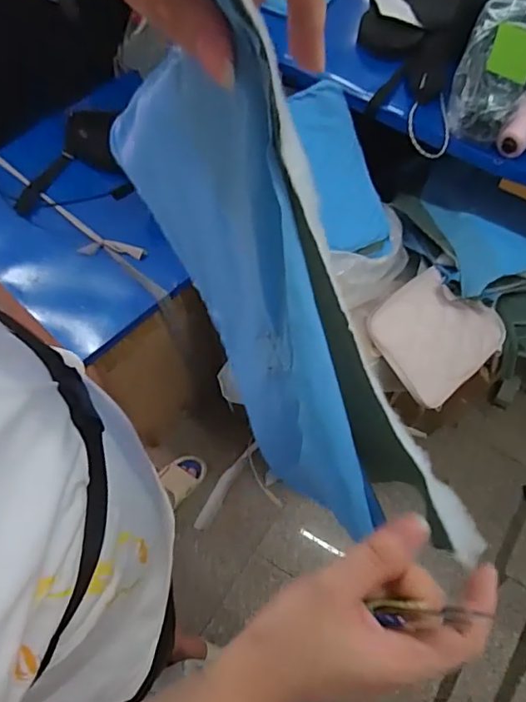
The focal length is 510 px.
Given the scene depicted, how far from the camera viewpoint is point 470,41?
940mm

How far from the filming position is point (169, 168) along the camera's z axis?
1.125 ft

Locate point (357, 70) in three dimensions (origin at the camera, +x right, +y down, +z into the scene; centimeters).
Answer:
(19.4, -52.1, 104.6)

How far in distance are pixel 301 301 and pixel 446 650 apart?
0.20 metres

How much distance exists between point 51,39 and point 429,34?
1046mm

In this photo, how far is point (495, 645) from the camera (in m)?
1.07

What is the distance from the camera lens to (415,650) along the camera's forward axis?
23.6cm

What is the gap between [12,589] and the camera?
0.25 meters

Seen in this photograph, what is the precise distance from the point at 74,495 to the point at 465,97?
93.4 cm

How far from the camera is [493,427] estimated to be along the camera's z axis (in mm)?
1418

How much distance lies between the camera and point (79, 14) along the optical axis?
1.51 m

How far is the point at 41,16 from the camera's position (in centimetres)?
151.5

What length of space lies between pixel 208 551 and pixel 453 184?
3.406ft

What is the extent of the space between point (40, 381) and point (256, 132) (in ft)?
0.70

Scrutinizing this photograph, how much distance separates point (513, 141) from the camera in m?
0.91

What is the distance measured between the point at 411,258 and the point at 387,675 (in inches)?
38.71

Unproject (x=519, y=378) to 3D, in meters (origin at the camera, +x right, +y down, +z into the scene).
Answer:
(0.758, 0.097, 1.412)

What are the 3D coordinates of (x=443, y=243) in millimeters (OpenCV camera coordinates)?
(372, -201, 1028)
